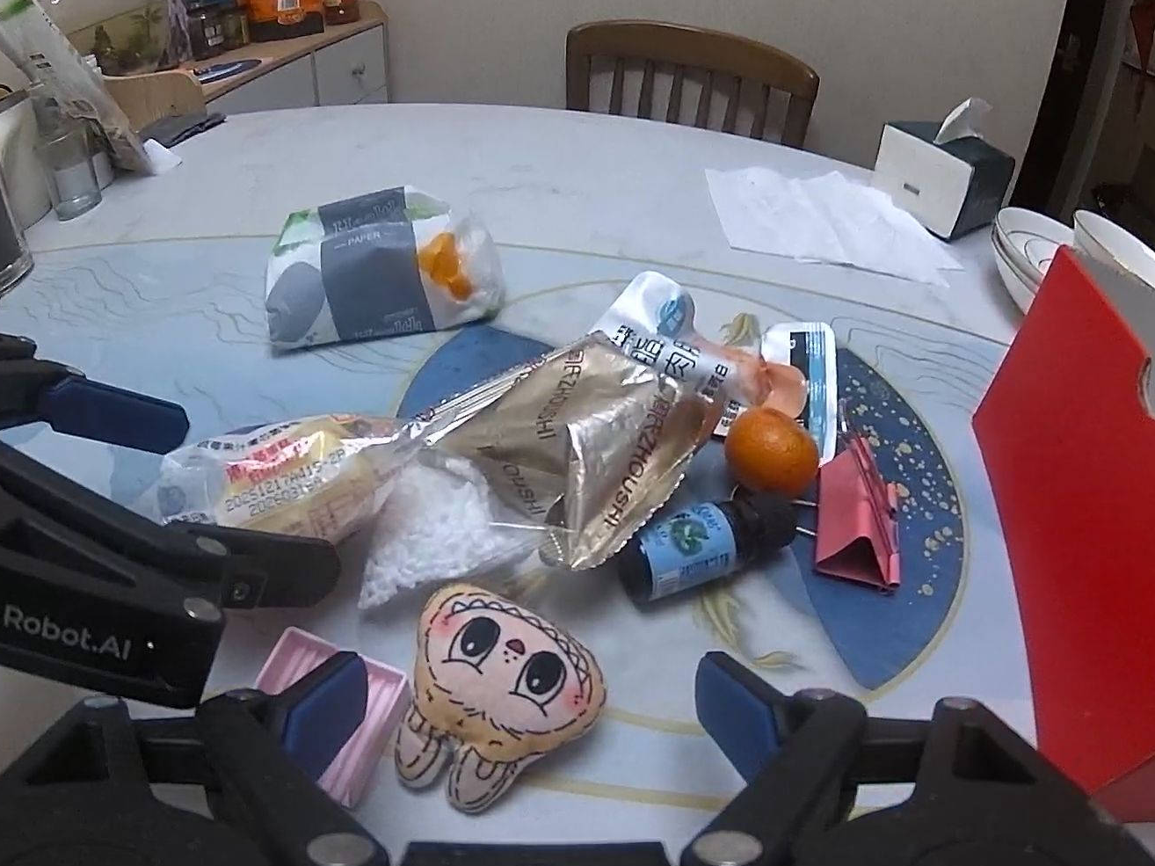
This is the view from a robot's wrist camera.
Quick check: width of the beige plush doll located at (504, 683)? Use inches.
Approx. 1.7 inches.
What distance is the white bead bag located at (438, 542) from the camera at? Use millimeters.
Approx. 193 millimeters.
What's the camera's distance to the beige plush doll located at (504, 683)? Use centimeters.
Approx. 15.8 centimeters.
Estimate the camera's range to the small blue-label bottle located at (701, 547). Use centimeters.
Approx. 19.7 centimeters.
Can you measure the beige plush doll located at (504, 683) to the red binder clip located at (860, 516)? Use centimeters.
Approx. 13.4 centimeters.
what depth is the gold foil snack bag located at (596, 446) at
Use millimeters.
Approx. 200 millimeters.
